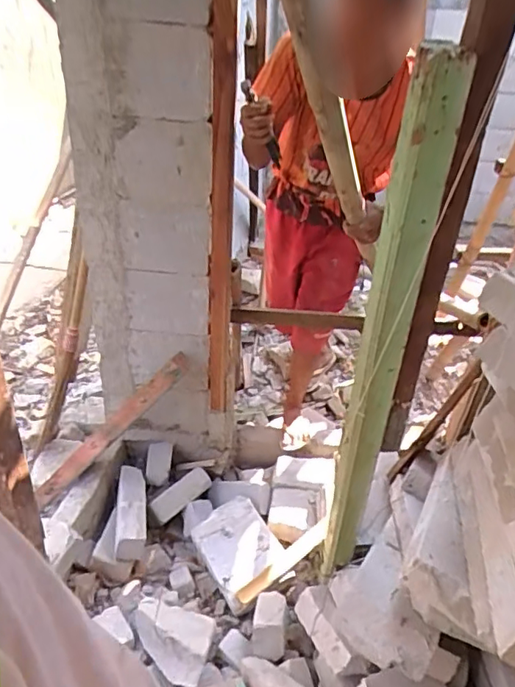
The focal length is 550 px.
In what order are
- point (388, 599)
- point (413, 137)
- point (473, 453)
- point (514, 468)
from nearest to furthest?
1. point (413, 137)
2. point (514, 468)
3. point (388, 599)
4. point (473, 453)

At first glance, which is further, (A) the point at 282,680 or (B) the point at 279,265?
(B) the point at 279,265

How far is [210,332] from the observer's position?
1.702m

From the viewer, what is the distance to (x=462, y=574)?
3.625 ft

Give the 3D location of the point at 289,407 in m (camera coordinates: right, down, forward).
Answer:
(0.123, 0.247, 2.101)

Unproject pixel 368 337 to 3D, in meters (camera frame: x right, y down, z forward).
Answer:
(0.210, -0.012, 1.037)

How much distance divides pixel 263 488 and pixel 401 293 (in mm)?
1065

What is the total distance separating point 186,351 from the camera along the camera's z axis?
1707 mm

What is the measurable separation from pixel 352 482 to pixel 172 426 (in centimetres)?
79.8

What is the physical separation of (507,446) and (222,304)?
2.889ft

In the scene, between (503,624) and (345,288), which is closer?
(503,624)

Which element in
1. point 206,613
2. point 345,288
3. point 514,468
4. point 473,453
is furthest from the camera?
point 345,288

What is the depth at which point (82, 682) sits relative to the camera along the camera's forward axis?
185 millimetres

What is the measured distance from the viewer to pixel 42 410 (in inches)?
100.29

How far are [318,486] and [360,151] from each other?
41.39 inches

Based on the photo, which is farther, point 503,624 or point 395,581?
point 395,581

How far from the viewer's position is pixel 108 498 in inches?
72.52

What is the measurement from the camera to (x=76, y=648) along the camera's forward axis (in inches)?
7.47

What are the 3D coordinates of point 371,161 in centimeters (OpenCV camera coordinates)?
(33.1, -53.0, 159.2)

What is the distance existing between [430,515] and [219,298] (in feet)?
2.730

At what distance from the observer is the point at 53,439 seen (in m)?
2.321

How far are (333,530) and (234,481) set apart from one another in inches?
21.47

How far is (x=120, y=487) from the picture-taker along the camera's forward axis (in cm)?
175.4
